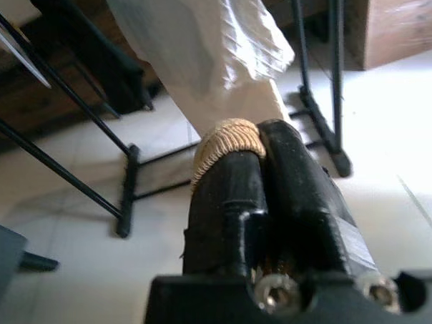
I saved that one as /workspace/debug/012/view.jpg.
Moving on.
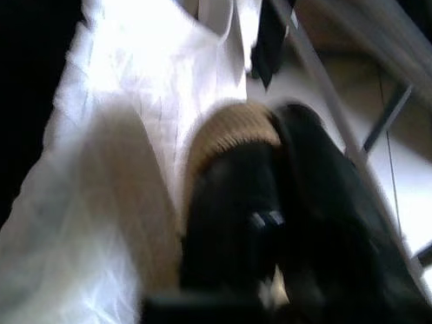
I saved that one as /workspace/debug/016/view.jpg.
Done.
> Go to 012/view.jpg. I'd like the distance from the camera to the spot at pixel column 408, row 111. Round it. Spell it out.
Eighty-five centimetres
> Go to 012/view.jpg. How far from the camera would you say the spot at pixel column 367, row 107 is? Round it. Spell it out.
Ninety-one centimetres
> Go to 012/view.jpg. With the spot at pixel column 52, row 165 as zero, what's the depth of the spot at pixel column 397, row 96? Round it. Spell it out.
Twenty-two centimetres
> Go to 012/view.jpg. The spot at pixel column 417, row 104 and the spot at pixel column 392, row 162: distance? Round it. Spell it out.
Twenty-four centimetres
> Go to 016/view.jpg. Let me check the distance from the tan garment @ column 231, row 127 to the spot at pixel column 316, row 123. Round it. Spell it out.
Two centimetres
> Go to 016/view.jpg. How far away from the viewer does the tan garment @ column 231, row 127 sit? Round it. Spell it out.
Seven centimetres
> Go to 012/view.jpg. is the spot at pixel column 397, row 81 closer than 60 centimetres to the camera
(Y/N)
N
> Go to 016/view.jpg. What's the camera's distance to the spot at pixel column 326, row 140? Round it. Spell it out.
Seven centimetres
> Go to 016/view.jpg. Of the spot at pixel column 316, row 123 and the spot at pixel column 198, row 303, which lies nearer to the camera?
The spot at pixel column 198, row 303
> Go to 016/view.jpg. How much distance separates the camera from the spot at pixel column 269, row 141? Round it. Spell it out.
Seven centimetres
